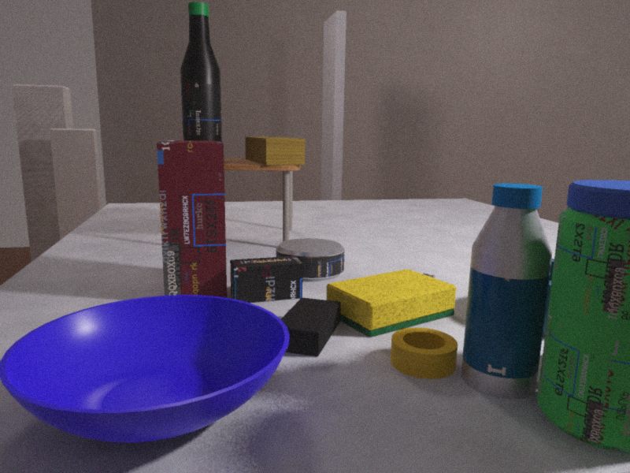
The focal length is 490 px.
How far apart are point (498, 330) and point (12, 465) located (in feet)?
0.95

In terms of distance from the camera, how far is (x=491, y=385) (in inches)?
12.97

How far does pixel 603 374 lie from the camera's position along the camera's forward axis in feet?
0.87

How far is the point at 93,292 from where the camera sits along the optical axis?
1.724 ft

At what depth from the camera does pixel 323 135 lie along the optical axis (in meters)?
2.37

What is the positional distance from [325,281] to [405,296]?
0.517 ft

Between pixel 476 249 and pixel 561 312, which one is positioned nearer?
pixel 561 312

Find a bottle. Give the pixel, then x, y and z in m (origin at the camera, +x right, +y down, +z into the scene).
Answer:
[507, 296], at (0.123, 0.038, 0.314)

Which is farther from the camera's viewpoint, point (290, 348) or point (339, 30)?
point (339, 30)

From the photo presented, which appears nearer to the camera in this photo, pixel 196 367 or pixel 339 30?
pixel 196 367

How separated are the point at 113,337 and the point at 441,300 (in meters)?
0.29

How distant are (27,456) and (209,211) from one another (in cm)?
27.1

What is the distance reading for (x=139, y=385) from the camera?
33.0 cm

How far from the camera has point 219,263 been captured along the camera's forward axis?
501mm

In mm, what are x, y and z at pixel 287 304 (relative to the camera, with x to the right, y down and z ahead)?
(-28, 69, 499)

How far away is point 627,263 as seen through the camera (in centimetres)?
25.0

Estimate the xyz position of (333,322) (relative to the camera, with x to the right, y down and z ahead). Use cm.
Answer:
(1.6, 7.5, 42.7)

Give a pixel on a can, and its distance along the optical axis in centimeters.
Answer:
[315, 257], 56.9 centimeters

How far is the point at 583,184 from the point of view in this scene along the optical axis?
277mm

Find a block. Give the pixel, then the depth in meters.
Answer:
(275, 150), 0.689 meters

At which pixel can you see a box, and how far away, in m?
(192,217), 0.486 m
